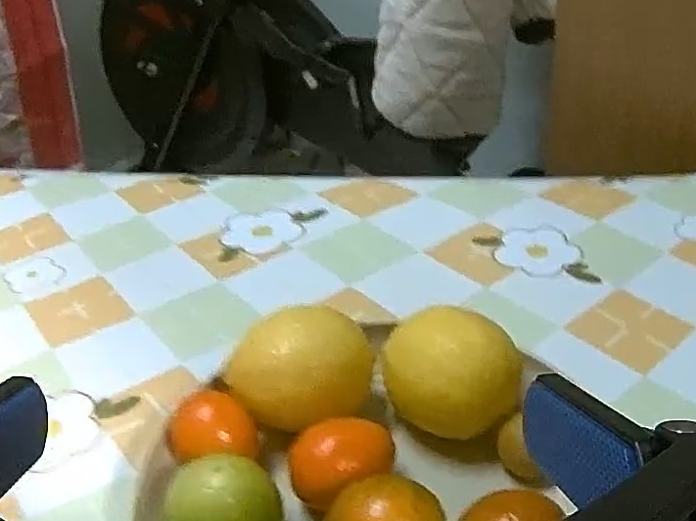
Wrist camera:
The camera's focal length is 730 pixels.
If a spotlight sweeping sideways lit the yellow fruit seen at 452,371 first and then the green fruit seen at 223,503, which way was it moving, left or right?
Left.

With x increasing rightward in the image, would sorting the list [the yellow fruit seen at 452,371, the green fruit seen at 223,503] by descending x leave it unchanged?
Yes.

